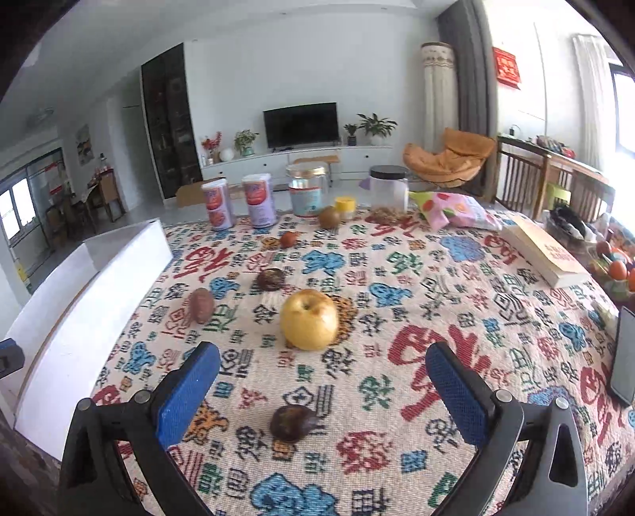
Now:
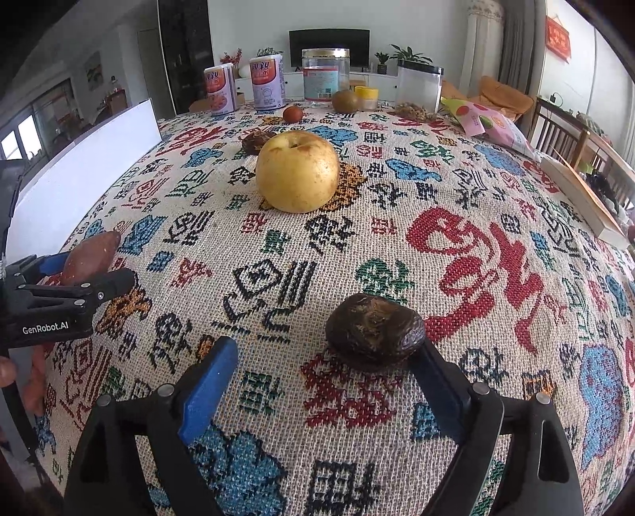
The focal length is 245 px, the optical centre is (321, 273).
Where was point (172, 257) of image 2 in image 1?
[232, 387]
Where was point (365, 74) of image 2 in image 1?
[337, 148]
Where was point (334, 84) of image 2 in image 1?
[318, 201]
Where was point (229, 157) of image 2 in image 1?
[247, 292]
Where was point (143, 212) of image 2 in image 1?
[187, 343]
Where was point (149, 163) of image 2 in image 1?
[171, 286]
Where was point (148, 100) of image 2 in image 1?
[157, 220]
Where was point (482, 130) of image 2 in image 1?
[446, 221]
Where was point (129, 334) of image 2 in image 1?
[215, 441]
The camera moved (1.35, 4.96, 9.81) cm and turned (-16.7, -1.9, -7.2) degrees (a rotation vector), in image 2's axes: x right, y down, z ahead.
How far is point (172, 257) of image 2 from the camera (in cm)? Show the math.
Match in image 1: (232, 387)
Lens distortion: too large to triangulate
Estimated depth ≈ 15.7 cm
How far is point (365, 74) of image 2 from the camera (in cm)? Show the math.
Match in image 1: (337, 148)
Lens distortion: too large to triangulate
Estimated depth ≈ 188.7 cm
